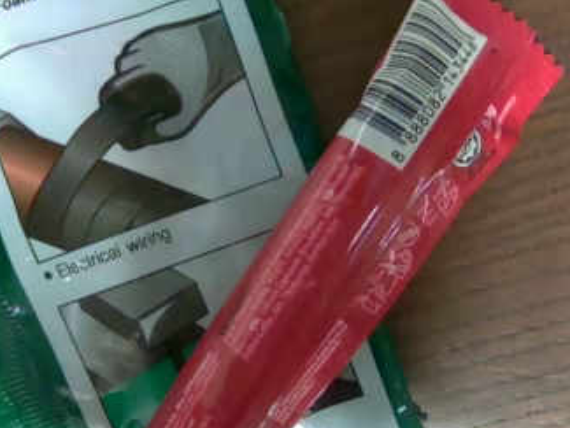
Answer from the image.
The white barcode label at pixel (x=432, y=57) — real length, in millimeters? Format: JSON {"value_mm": 29}
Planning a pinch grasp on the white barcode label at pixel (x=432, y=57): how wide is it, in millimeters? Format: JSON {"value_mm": 13}
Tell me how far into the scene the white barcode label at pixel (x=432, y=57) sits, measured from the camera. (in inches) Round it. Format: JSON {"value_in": 4}
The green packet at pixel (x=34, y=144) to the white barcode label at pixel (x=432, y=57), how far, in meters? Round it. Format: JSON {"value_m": 0.08}
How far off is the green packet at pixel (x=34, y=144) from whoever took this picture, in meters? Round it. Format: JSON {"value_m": 0.11}
